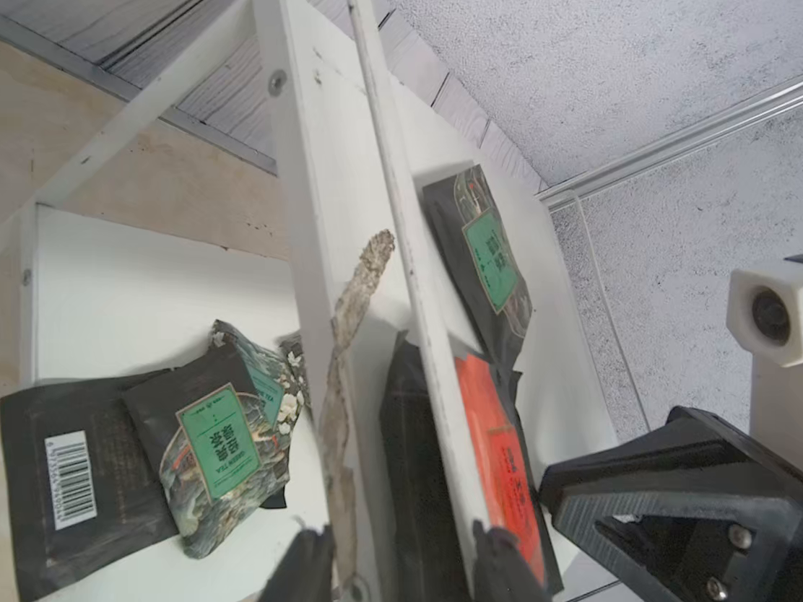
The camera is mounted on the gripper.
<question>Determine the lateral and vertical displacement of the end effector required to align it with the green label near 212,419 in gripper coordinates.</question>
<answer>left 9.4 centimetres, down 10.0 centimetres</answer>
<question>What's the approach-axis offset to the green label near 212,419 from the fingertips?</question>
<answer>13.7 centimetres</answer>
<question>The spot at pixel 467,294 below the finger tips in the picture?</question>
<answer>no</answer>
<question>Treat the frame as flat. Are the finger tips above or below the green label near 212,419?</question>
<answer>below</answer>
